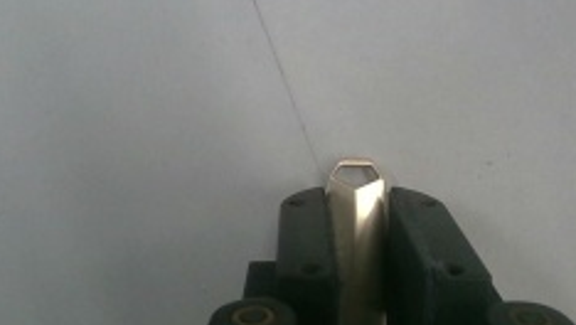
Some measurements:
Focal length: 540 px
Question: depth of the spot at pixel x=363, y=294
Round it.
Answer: 9 centimetres

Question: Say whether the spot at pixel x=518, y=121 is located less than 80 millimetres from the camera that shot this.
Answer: nope

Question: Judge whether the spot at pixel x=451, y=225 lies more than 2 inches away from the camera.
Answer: yep

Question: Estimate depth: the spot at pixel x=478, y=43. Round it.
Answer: 12 centimetres

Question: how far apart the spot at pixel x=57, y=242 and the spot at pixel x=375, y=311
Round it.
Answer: 7 centimetres

